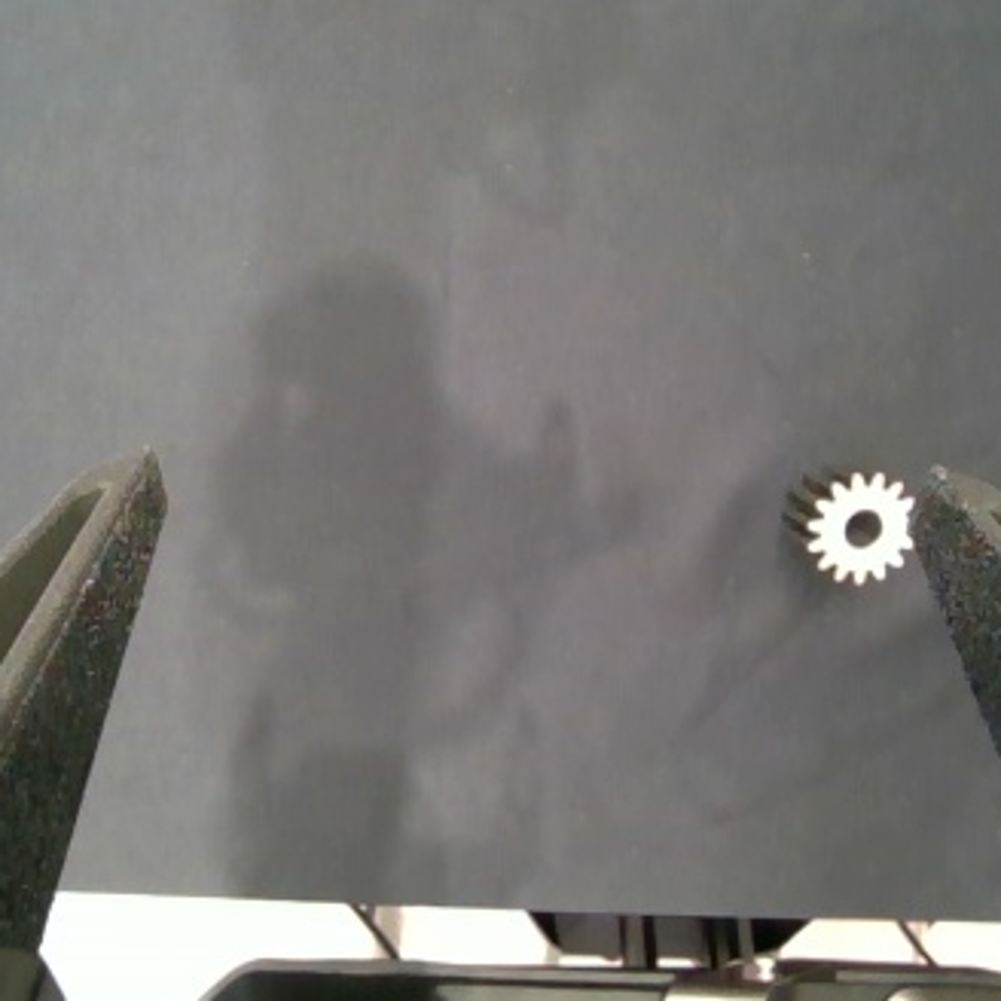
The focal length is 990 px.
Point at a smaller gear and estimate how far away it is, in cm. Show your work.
Position in the image: (846, 511)
Edge pixels: (848, 474), (848, 581)
Apparent size = 581 - 474 = 107 px
Real size ≈ 4.0 cm
Depth = focal length * real size / apparent size = 990 * 4.0 / 107 = 37.0 cm
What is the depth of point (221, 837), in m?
0.402
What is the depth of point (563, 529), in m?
0.382
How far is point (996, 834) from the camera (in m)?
0.424
